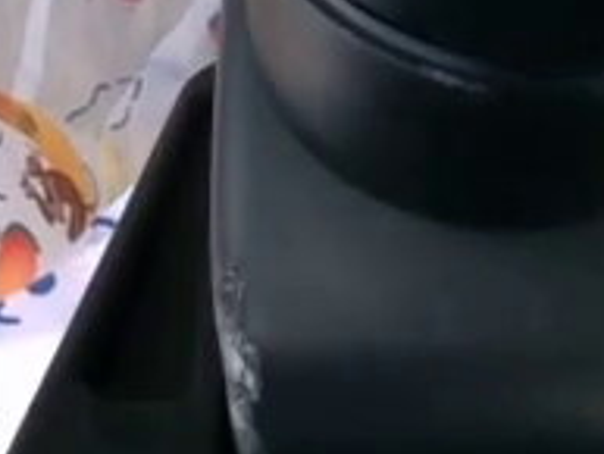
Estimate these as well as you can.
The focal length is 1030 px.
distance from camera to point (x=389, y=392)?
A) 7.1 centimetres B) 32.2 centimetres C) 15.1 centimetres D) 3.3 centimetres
A) 7.1 centimetres

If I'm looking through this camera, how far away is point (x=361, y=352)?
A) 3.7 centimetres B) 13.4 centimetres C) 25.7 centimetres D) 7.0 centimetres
D) 7.0 centimetres

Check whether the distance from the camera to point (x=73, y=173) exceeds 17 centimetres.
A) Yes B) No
A) Yes

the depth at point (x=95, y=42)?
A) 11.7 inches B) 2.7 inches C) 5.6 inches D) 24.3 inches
A) 11.7 inches

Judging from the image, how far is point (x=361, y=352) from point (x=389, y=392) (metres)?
0.004 metres.

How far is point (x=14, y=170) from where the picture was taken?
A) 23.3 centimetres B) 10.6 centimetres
A) 23.3 centimetres

